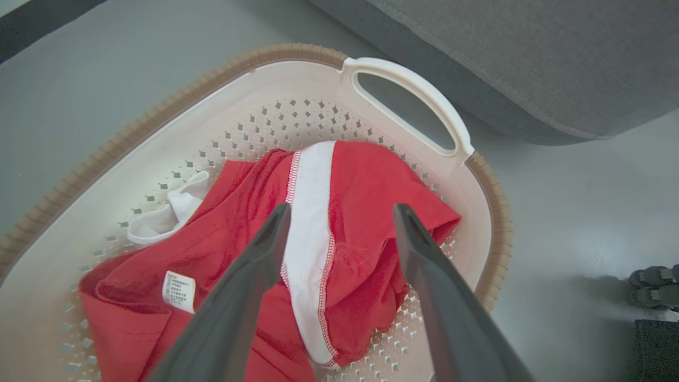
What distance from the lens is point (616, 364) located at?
0.993 feet

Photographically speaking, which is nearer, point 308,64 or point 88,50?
point 308,64

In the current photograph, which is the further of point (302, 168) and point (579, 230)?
point (579, 230)

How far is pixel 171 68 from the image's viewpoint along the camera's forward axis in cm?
34.1

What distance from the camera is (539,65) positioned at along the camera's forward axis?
0.202 metres

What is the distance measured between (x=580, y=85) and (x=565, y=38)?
0.126ft

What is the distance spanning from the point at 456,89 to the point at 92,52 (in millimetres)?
462

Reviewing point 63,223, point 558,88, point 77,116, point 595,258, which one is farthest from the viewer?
point 595,258

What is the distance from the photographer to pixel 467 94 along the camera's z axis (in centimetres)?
26.2

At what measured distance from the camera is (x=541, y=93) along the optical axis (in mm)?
214

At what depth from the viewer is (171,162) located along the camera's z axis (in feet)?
0.654

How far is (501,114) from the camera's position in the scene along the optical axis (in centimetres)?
25.3

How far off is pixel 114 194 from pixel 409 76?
213 mm

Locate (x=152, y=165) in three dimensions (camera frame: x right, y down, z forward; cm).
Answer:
(-13.9, -2.7, 18.7)

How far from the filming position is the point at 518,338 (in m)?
0.317

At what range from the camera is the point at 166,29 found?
35.6 centimetres

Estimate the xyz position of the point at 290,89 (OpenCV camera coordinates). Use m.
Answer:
(-0.041, -0.091, 0.210)

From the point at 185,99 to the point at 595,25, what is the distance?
0.284 metres

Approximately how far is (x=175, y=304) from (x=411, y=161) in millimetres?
204

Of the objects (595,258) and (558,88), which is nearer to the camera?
(558,88)

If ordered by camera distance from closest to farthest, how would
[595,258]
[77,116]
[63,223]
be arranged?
1. [63,223]
2. [77,116]
3. [595,258]

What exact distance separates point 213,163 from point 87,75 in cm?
26.5

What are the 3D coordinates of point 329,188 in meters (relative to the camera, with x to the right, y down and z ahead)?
(-0.009, -0.011, 0.211)
